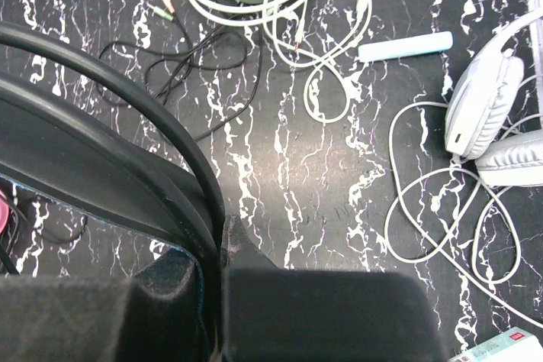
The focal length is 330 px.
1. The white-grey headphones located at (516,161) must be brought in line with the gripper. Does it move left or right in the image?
left
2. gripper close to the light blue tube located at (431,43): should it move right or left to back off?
left
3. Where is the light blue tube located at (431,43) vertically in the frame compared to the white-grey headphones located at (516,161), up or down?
up
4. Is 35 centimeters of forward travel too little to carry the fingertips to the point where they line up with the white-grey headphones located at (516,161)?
Nope
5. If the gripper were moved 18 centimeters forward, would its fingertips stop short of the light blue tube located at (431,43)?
Yep
